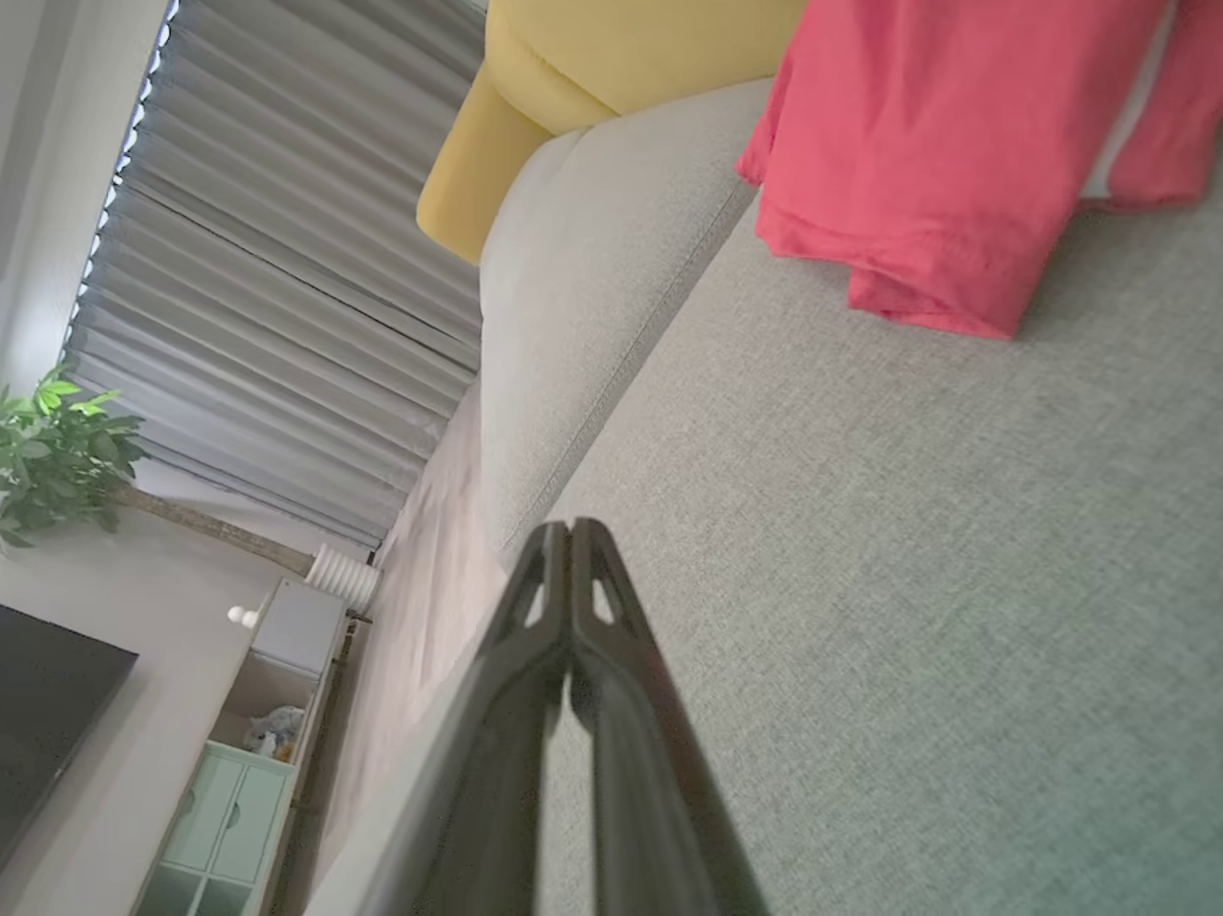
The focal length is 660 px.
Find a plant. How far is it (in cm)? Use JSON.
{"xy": [55, 454], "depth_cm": 283.4}
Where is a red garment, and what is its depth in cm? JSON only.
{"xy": [962, 60], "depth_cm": 18.2}
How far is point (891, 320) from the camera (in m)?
0.21
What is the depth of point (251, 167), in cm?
320.2
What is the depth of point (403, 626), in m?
2.55
